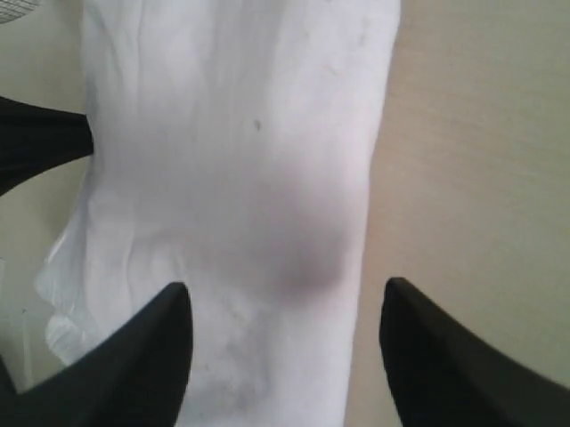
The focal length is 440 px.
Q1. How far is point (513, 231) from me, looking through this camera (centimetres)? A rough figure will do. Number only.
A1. 14

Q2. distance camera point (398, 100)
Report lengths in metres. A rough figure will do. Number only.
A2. 0.16

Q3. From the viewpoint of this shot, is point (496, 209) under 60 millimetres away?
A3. no

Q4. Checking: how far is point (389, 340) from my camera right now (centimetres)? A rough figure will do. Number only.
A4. 11

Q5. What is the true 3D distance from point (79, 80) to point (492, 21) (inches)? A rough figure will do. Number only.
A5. 12

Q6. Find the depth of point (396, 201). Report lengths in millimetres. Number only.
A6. 165

